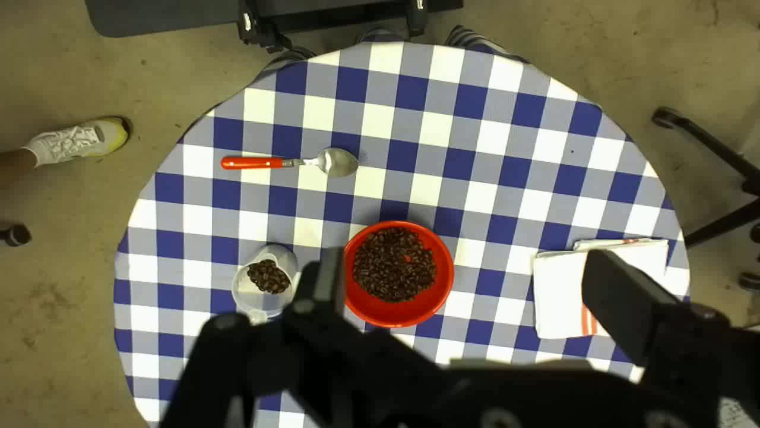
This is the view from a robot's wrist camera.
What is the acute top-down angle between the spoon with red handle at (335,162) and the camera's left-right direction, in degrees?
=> 2
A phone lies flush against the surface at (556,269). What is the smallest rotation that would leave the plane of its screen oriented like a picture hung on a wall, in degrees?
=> 83
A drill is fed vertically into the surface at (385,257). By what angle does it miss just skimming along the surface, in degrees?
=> 80
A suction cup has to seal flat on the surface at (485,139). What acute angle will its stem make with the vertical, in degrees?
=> 0
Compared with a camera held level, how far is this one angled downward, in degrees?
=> 74
